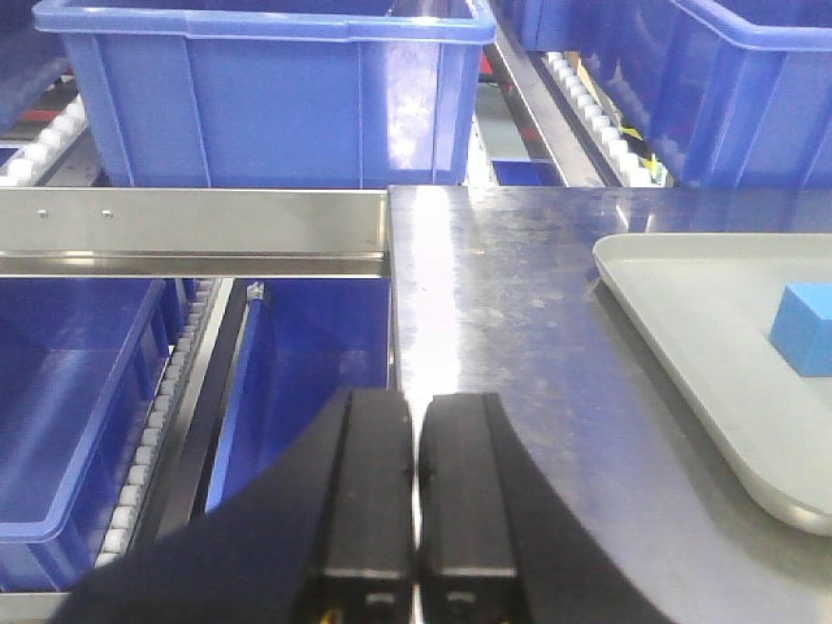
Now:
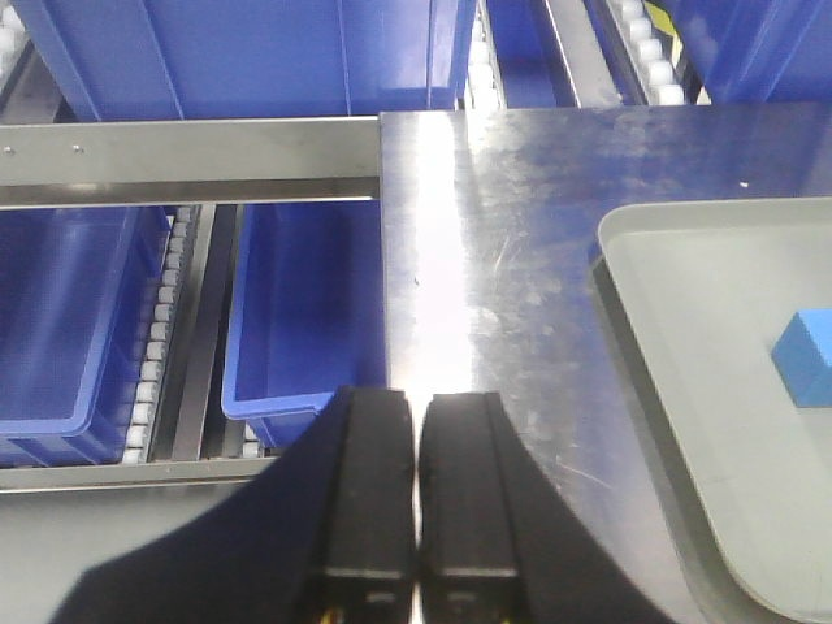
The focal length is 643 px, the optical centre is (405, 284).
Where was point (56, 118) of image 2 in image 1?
[92, 185]
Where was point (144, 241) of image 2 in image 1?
[144, 359]
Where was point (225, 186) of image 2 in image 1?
[239, 259]
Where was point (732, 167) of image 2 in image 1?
[714, 225]
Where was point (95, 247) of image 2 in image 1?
[92, 373]
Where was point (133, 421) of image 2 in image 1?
[104, 548]
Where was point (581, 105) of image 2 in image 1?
[570, 186]
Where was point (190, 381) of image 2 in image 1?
[170, 508]
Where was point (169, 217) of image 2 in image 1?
[170, 346]
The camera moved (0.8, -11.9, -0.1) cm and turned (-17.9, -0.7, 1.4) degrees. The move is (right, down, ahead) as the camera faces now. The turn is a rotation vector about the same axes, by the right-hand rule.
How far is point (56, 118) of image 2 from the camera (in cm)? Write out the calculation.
Same point in image 1: (92, 185)
Lens distortion: small
Corrected for the turn = (92, 185) rotated by (17.9, 0.7, -1.4) degrees = (65, -28)
Shift in y = -28 − 118 = -146 px
Pixels from centre = -28 − 284 = -312 px
Depth = (focal length × move down − pixels from centre × move ahead) / shift = (643 × (-11.9) − (-312) × (-0.1)) / (-146) = (-7651.7 − 31.2) / (-146) = -7682.9 / (-146) = 52.6 cm
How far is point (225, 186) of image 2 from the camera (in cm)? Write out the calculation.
Same point in image 1: (239, 259)
Lens distortion: small
Corrected for the turn = (239, 259) rotated by (17.9, 0.7, -1.4) degrees = (234, 53)
Shift in y = 53 − 186 = -133 px
Pixels from centre = 53 − 284 = -231 px
Depth = (focal length × move down − pixels from centre × move ahead) / shift = (643 × (-11.9) − (-231) × (-0.1)) / (-133) = (-7651.7 − 23.1) / (-133) = -7674.8 / (-133) = 57.7 cm
